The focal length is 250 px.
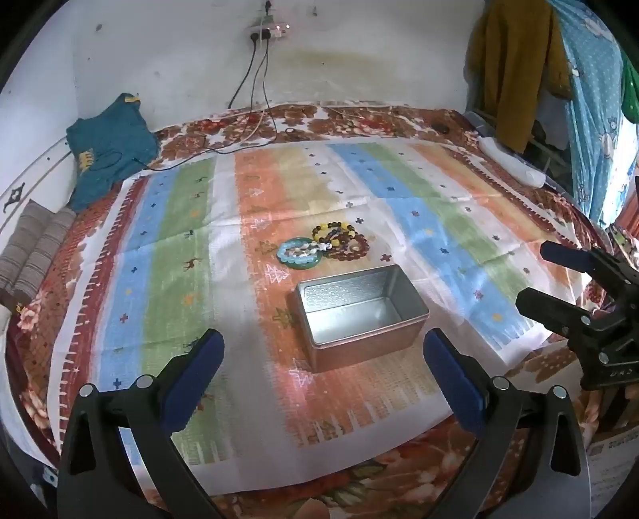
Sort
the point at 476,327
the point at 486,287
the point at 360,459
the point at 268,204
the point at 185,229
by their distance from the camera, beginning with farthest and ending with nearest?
1. the point at 268,204
2. the point at 185,229
3. the point at 486,287
4. the point at 476,327
5. the point at 360,459

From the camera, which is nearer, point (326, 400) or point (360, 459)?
point (360, 459)

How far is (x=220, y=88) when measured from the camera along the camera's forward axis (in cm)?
81.2

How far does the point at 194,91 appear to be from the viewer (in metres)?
0.775

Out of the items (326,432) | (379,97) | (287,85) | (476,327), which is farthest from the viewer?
(379,97)

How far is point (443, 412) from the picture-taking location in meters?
0.221

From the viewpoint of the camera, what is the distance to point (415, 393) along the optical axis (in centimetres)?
24.9

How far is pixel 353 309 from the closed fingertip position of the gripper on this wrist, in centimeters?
22.0

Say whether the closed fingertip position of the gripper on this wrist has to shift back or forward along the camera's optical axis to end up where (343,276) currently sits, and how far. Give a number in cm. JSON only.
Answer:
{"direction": "forward", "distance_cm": 17.5}

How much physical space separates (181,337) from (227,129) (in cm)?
86.4

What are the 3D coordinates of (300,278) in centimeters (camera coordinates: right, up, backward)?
(-3.7, -2.3, -38.7)

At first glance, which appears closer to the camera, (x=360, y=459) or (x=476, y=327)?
(x=360, y=459)

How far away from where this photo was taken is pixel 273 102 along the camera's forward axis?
3.071ft

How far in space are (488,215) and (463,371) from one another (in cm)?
65.6

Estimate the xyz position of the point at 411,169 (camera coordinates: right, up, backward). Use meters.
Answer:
(0.273, 0.293, -0.696)

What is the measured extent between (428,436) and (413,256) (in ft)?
1.011

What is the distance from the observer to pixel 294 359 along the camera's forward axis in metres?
0.281

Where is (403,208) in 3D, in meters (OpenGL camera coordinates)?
(0.179, 0.123, -0.526)

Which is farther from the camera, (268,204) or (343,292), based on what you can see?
(268,204)

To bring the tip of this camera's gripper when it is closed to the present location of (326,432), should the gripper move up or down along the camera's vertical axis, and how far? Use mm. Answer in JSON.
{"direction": "down", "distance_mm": 146}

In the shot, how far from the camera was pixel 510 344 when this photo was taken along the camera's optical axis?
27.8 centimetres

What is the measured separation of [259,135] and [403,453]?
0.973 meters

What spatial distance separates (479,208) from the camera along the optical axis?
1.901 ft

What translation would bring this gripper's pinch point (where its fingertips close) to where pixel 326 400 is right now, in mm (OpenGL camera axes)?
(2, -120, -116)

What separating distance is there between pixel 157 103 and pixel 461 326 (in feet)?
4.360

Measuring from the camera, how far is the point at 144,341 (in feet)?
0.891

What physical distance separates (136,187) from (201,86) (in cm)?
58.1
